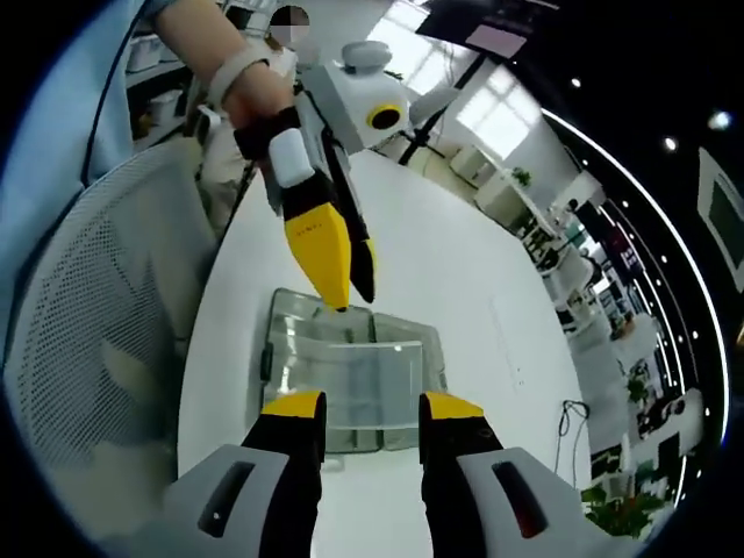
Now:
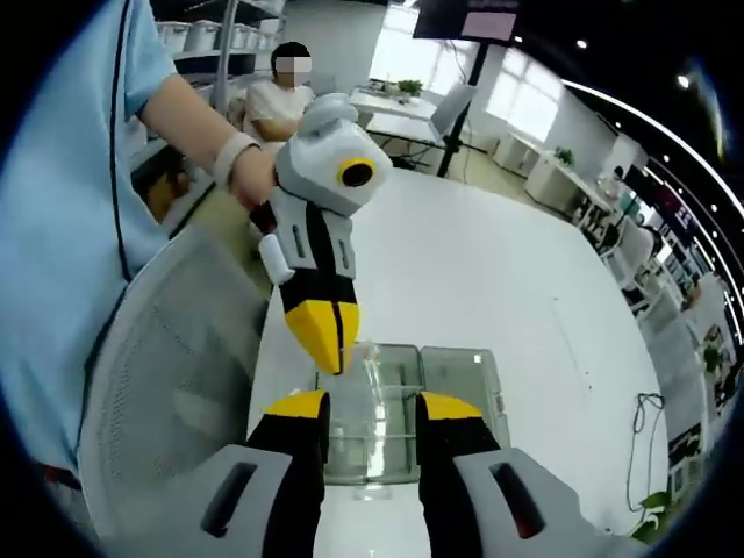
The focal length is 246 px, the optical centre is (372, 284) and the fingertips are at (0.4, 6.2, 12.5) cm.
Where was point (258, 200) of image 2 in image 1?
[272, 109]
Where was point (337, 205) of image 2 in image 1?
[348, 140]
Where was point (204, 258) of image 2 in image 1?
[170, 180]
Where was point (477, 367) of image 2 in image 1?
[423, 342]
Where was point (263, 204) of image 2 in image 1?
[281, 111]
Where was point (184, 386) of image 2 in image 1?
[115, 332]
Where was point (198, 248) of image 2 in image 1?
[171, 164]
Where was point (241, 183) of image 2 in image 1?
[247, 91]
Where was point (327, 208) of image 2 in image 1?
[337, 140]
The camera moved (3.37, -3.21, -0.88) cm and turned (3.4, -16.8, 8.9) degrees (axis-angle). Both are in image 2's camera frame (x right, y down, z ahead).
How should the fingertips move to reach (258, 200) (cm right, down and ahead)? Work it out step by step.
In image 1: (272, 109)
Lens distortion: too large to triangulate
Depth ≈ 17.6 cm
Right of the camera ≈ -9.2 cm
Down from the camera ≈ -6.8 cm
From the fingertips = (right, down, depth) − fingertips = (-9.2, -6.8, 17.6) − (0.4, 6.2, 12.5) = (-9.6, -13.0, 5.1) cm
Would the fingertips close on that exact spot? no
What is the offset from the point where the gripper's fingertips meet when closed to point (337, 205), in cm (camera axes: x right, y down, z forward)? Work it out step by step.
In image 1: (348, 140)
Lens distortion: too large to triangulate
Depth ≈ 18.8 cm
Right of the camera ≈ -2.8 cm
Down from the camera ≈ -6.3 cm
From the fingertips = (right, down, depth) − fingertips = (-2.8, -6.3, 18.8) − (0.4, 6.2, 12.5) = (-3.2, -12.5, 6.3) cm
Would the fingertips close on that exact spot? no
